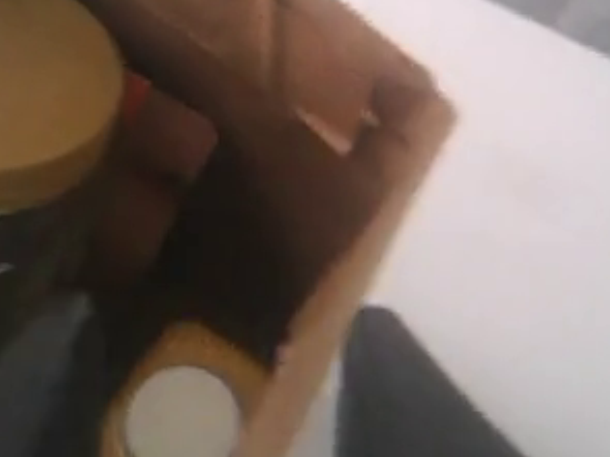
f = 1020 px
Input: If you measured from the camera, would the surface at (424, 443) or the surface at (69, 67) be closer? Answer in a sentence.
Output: The surface at (424, 443) and the surface at (69, 67) differ in depth, and the closer of them is the surface at (424, 443).
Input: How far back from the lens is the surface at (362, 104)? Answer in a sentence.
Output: Along the camera's viewing axis, the surface at (362, 104) is 11.0 inches out.
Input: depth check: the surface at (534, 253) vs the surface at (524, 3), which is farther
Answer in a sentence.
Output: Comparing the surface at (524, 3) and the surface at (534, 253), the more distant object is the surface at (524, 3).
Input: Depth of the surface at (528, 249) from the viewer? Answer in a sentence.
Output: The distance between the lens and the surface at (528, 249) is 22.0 inches.
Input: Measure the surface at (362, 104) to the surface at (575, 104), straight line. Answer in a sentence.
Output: The vector from the surface at (362, 104) to the surface at (575, 104) has a length of 14.0 inches.
